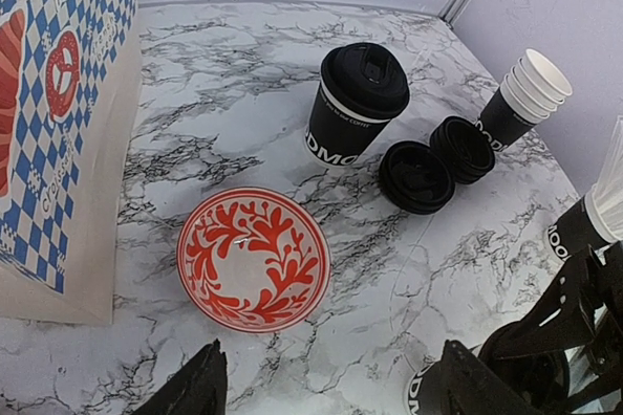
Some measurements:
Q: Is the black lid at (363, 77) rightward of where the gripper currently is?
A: yes
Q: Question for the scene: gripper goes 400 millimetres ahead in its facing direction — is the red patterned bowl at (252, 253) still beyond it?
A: no
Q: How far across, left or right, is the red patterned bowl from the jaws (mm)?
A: 68 millimetres left
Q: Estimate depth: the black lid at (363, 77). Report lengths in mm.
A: 304 millimetres
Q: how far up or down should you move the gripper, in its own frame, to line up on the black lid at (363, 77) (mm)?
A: 43 millimetres up
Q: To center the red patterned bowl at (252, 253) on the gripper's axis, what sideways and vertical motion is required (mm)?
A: 68 millimetres left, 94 millimetres down
